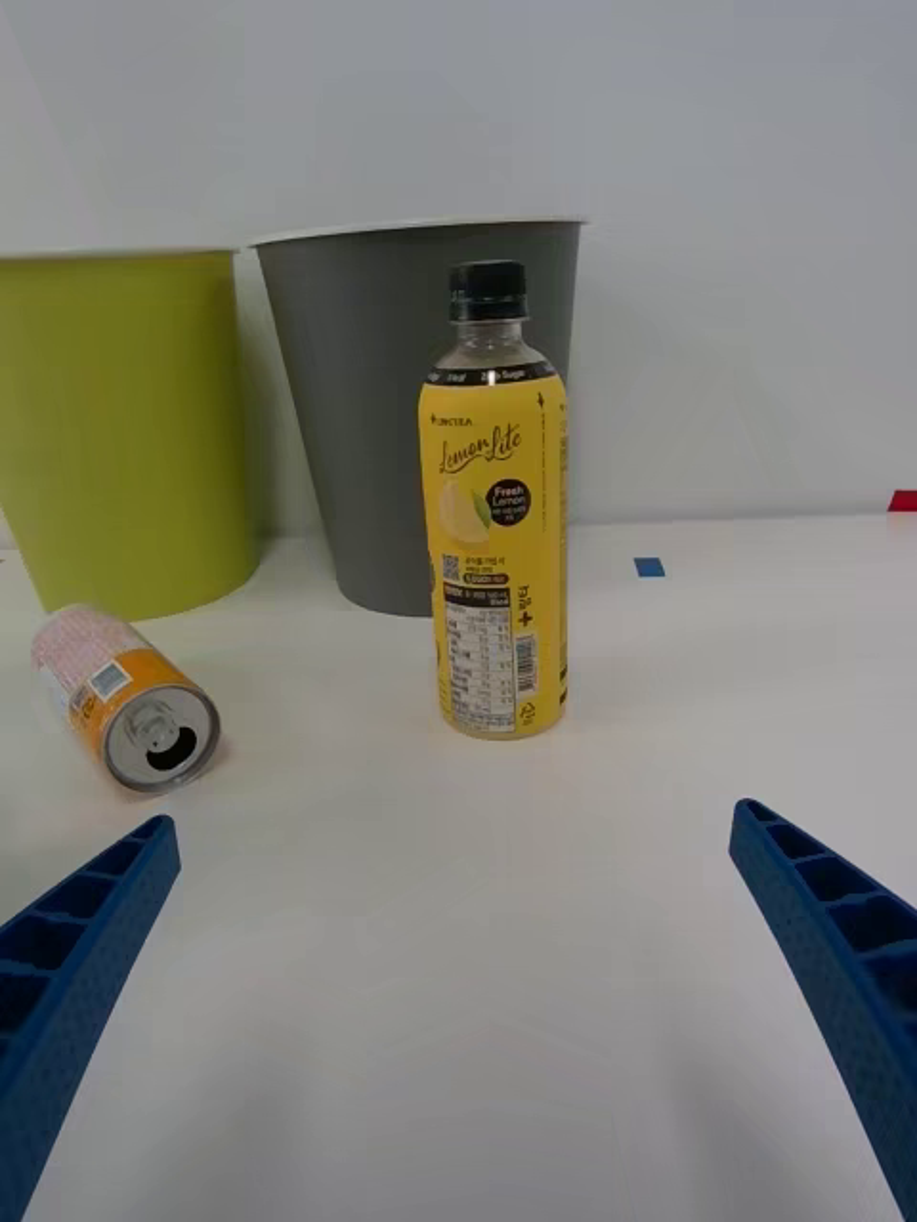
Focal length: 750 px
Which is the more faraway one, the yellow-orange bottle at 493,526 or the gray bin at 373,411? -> The gray bin, by depth.
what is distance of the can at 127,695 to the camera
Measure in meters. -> Estimated at 0.319 meters.
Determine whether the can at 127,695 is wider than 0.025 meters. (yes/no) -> Yes
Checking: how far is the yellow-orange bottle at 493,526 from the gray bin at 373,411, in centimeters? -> Around 15.5 centimeters, point to point.
